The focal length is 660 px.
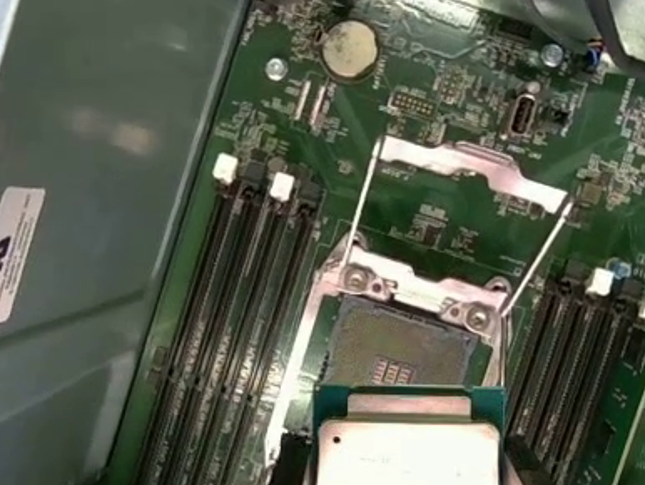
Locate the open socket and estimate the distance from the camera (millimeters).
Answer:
(400, 348), 244 millimeters

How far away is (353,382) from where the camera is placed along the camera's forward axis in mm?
246

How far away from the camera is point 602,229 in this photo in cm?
23.9

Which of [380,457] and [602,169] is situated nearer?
[380,457]

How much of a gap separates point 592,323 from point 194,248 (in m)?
0.150

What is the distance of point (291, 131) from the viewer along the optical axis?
247mm

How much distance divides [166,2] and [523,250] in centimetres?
14.8

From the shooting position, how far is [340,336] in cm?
24.6

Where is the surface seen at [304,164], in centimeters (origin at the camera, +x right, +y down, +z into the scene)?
(-0.6, -2.9, 24.7)

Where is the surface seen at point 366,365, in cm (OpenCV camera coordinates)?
(1.7, 4.5, 24.6)

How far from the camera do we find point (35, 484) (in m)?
0.206

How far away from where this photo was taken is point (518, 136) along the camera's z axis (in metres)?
0.240

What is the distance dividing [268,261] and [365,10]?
0.325 ft

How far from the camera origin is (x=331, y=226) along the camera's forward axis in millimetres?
247

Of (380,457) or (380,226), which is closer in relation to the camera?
(380,457)

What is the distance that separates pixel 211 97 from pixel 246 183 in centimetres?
3.6

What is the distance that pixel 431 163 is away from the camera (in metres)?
0.241

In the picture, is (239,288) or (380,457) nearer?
(380,457)
